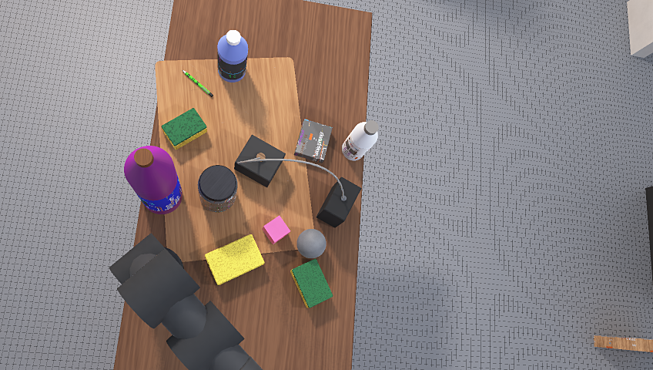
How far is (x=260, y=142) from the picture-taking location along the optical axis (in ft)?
3.91

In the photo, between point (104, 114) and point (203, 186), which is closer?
point (203, 186)

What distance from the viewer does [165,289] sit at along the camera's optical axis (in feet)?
2.65

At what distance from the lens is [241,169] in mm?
1198

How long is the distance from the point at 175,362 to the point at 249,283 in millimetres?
223

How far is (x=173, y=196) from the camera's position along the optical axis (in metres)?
1.08

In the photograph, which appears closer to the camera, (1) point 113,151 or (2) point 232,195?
(2) point 232,195

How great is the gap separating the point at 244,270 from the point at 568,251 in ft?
5.70

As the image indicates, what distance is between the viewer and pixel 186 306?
2.738 feet

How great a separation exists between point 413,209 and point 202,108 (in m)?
1.24

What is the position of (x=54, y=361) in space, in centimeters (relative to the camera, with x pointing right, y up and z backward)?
(-95.8, -62.2, -185.5)

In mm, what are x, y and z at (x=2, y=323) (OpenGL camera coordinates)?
(-1138, -486, -1851)

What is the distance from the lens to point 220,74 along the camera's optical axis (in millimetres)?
1263

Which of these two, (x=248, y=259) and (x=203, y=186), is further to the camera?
(x=248, y=259)

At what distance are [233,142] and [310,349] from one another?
50.8 centimetres

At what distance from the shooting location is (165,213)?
1.17 meters

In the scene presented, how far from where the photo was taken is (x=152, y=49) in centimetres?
218.4
